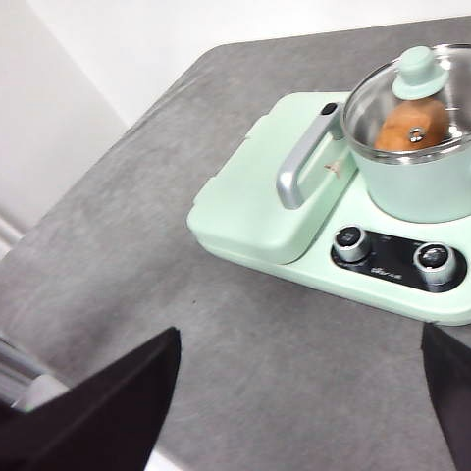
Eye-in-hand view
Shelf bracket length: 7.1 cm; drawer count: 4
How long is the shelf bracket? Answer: The shelf bracket is 7.1 cm long.
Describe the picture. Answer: A mint green cooking appliance with two knobs, a silver handle and a glass-lidded pot sits on a grey surface, with dark gripper fingers at the lower edges.
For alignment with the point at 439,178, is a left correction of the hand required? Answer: nope
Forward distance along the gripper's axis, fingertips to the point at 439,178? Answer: 26.4 centimetres
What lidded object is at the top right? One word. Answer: Pot
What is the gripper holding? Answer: The gripper is not holding anything.
